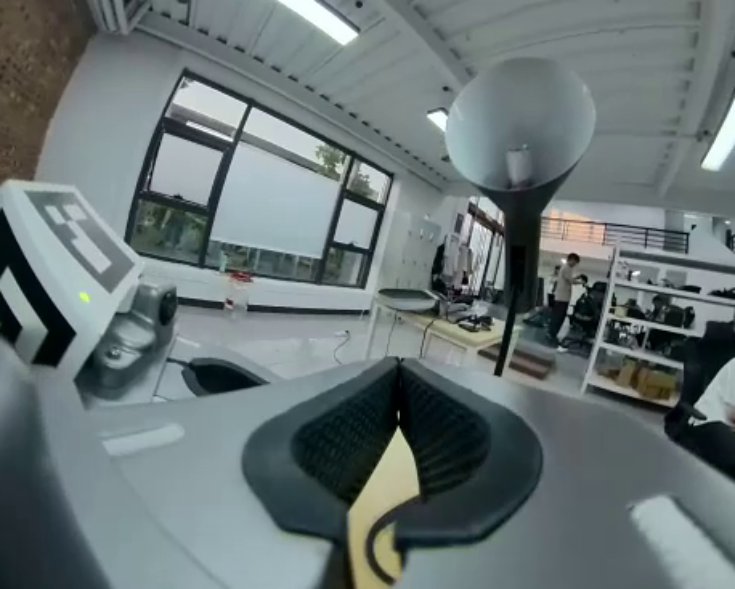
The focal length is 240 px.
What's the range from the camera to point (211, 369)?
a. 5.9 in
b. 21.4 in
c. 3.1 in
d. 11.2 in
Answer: a.
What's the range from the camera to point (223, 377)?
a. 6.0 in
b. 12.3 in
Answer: a.
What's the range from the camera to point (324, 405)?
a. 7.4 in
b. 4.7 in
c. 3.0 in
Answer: c.
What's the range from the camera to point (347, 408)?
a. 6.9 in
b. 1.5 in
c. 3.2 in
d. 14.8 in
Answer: c.
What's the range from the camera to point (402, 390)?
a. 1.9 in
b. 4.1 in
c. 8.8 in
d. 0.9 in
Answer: b.
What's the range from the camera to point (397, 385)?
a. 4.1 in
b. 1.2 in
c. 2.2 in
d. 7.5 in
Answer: a.
